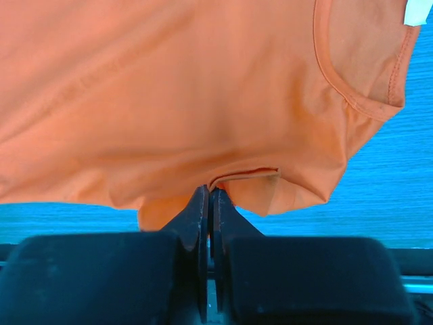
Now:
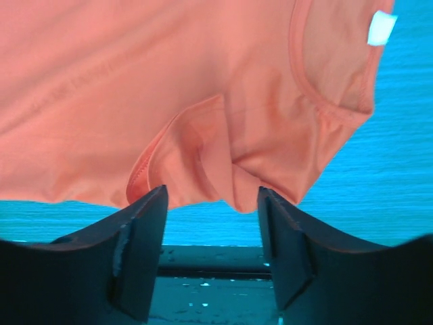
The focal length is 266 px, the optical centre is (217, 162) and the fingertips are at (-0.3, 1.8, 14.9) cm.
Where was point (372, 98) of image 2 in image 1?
[403, 87]
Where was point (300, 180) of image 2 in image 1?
[327, 178]
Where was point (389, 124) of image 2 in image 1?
[421, 117]
